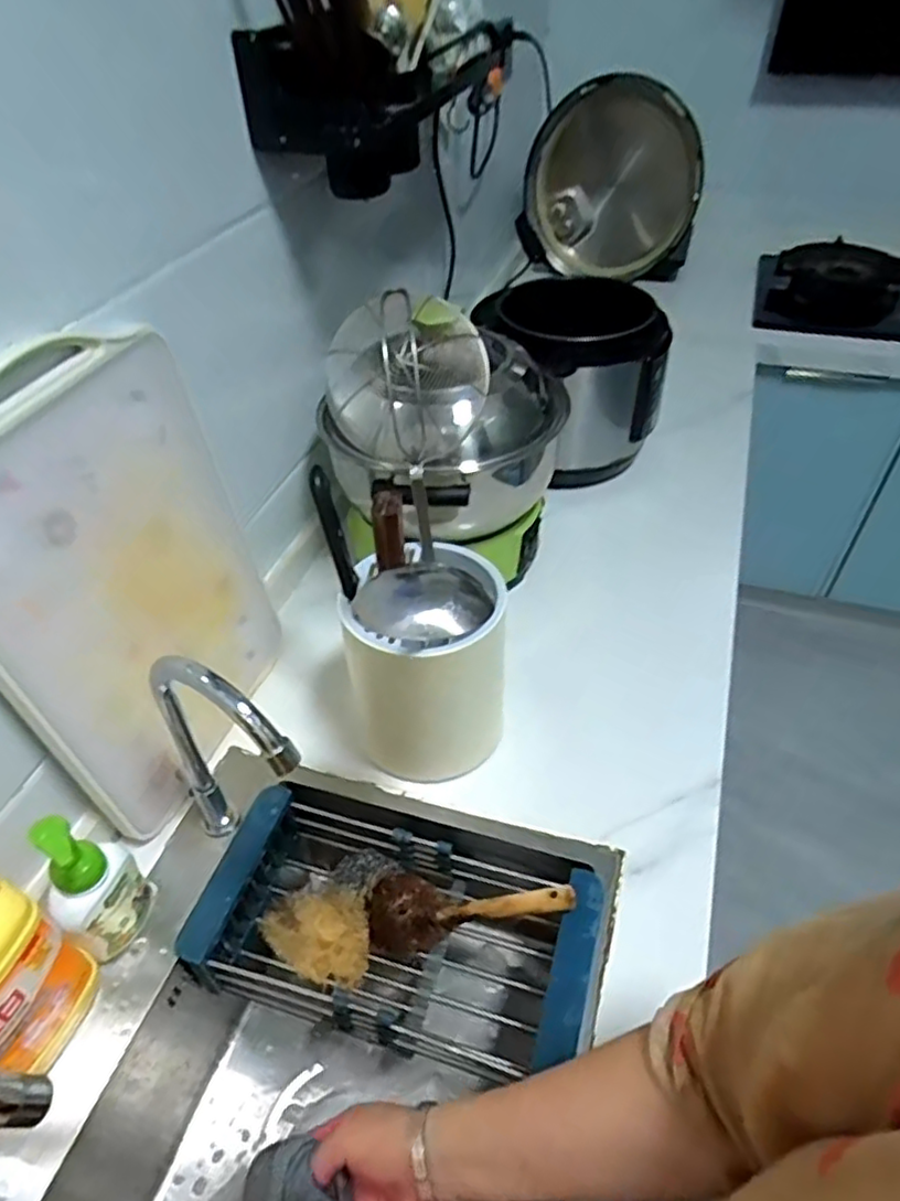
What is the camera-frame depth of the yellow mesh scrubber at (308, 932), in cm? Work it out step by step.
Edges: (260, 932), (370, 932)
Actual size parallel to the image plane: about 11.2 cm
Apparent size = 370 - 260 = 110 px
Focal length: about 710 px
Distance = focal length * actual size / apparent size = 710 * 11.2 / 110 = 72.3 cm
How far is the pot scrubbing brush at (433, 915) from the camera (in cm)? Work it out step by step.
Edges: (366, 906), (575, 906)
Actual size parallel to the image plane: about 20.8 cm
Apparent size = 575 - 366 = 209 px
Distance = focal length * actual size / apparent size = 710 * 20.8 / 209 = 70.7 cm
